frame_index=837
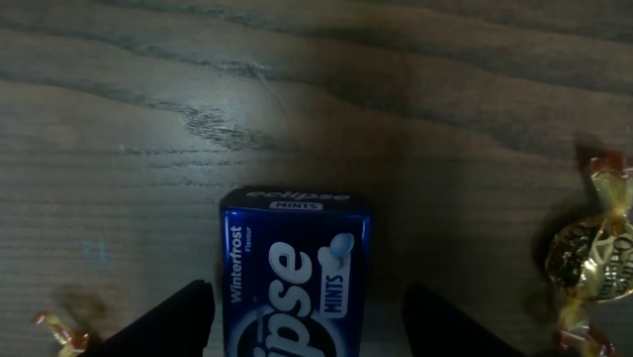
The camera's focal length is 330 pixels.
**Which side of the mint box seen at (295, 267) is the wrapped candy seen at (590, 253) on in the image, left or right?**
right

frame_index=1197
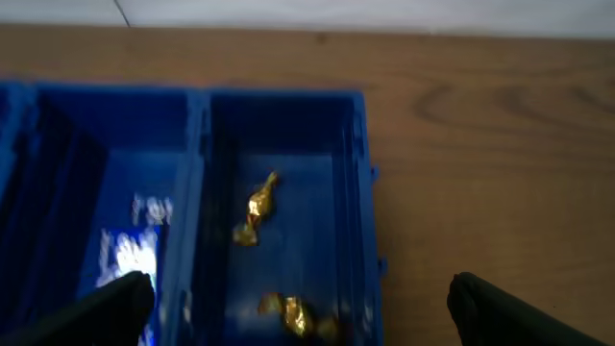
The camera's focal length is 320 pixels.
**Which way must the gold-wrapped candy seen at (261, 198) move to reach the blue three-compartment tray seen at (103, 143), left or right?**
left

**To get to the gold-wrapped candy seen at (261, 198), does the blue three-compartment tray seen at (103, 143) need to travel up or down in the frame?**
down

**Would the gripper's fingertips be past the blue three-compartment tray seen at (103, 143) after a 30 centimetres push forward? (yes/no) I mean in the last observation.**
yes

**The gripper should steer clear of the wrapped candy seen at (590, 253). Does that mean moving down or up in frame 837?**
down

